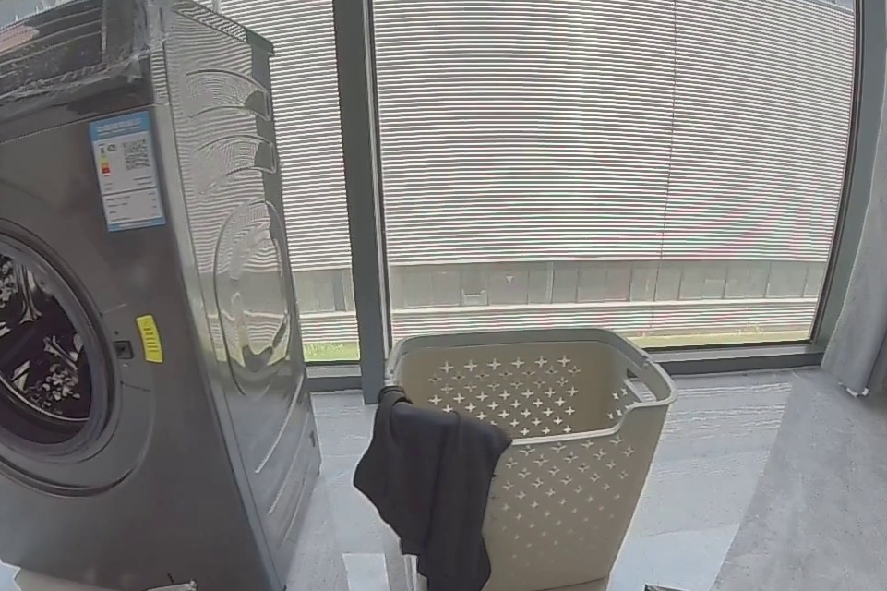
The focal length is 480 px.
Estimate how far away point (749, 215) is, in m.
1.17
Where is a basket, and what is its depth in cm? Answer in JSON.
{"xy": [561, 453], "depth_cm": 57.2}
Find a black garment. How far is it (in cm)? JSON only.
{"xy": [433, 492], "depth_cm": 54.6}
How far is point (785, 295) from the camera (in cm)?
127.0
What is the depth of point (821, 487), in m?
0.81
